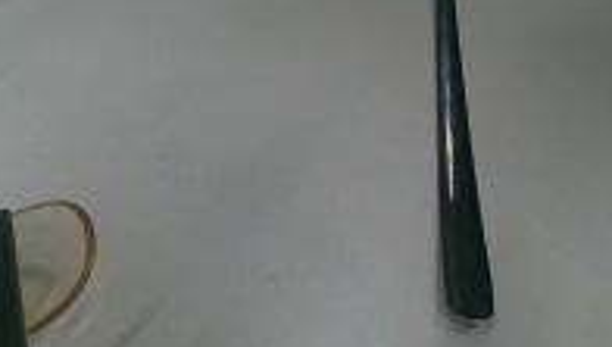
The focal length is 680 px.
> Find the distance between the spot at pixel (x=257, y=211) and the spot at pixel (x=463, y=342). Answer in m. Answer in a sentence.
The vector from the spot at pixel (x=257, y=211) to the spot at pixel (x=463, y=342) has a length of 0.052 metres.
> distance from camera to the metal spoon at (x=454, y=95) in m? Answer in a sentence.
Measured from the camera, the metal spoon at (x=454, y=95) is 0.181 metres away.
> What is the depth value of the spot at pixel (x=257, y=211) in m? Answer in a sentence.
By my estimate, the spot at pixel (x=257, y=211) is 0.152 metres from the camera.
> Of the spot at pixel (x=485, y=60) and the spot at pixel (x=413, y=261), is the latter farther from the camera?
No
> Looking at this photo, what's the depth of the spot at pixel (x=463, y=342) in m? Answer in a sentence.
The estimated depth of the spot at pixel (x=463, y=342) from the camera is 0.140 metres.
> What is the depth value of the spot at pixel (x=135, y=323) in m? Answer in a sentence.
In this image, the depth of the spot at pixel (x=135, y=323) is roughly 0.132 metres.
> Is distance camera to the spot at pixel (x=547, y=10) smaller than 0.09 metres?
No
> Can you estimate how far the metal spoon at (x=454, y=95) is from the spot at pixel (x=485, y=60) in m? Answer in a sentence.
The distance of the spot at pixel (x=485, y=60) from the metal spoon at (x=454, y=95) is about 0.020 metres.
